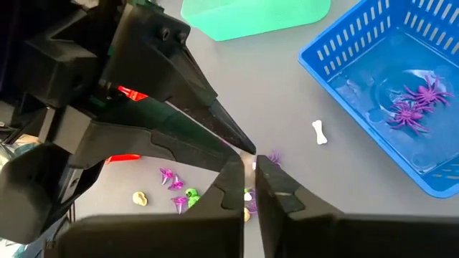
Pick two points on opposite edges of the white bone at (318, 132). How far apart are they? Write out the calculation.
Physical size ≈ 2.5 cm
Edge pixels: (315, 121), (322, 144)
Size in pixels = √((322 − 315)² + (144 − 121)²) = 24 px
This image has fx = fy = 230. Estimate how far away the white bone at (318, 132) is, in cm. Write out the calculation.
Distance from the camera = focal length × physical size / size in pixels = 230 × 2.5 / 24 = 24.0 cm
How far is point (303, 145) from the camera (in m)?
0.248
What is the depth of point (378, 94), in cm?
22.2
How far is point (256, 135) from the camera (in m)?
0.279
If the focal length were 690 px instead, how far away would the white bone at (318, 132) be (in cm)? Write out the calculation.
Distance from the camera = focal length × physical size / size in pixels = 690 × 2.5 / 24 = 71.9 cm
